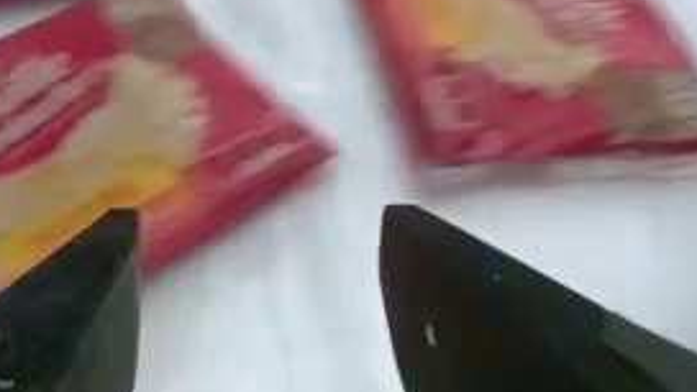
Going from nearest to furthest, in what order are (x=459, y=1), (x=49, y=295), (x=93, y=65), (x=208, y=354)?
(x=49, y=295) < (x=208, y=354) < (x=93, y=65) < (x=459, y=1)

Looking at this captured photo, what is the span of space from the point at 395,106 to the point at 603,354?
220 millimetres

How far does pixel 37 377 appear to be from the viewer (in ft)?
0.200

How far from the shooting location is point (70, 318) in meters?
0.071

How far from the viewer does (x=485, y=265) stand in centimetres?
9.1

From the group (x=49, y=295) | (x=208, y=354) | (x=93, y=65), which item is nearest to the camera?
(x=49, y=295)

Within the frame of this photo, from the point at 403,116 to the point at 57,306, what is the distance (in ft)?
0.718

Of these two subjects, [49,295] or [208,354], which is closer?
[49,295]

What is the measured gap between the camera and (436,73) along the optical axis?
0.281 m

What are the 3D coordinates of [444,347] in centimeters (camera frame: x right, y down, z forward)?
(0.9, 1.5, 9.1)

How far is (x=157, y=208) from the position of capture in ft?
0.784

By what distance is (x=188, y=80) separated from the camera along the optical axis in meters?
0.269

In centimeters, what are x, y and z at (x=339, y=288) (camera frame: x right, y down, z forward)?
(-0.4, 2.6, 24.5)

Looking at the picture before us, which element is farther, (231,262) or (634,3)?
(634,3)

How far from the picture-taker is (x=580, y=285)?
25.7 cm

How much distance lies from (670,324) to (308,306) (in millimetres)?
98

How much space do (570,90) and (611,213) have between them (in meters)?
0.041

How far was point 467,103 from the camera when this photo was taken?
0.275m

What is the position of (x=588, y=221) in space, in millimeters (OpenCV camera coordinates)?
(69, 7, 271)

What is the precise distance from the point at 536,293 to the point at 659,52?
240mm

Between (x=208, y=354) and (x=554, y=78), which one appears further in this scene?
(x=554, y=78)

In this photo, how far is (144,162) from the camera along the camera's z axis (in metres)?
0.247

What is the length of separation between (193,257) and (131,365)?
0.151 m
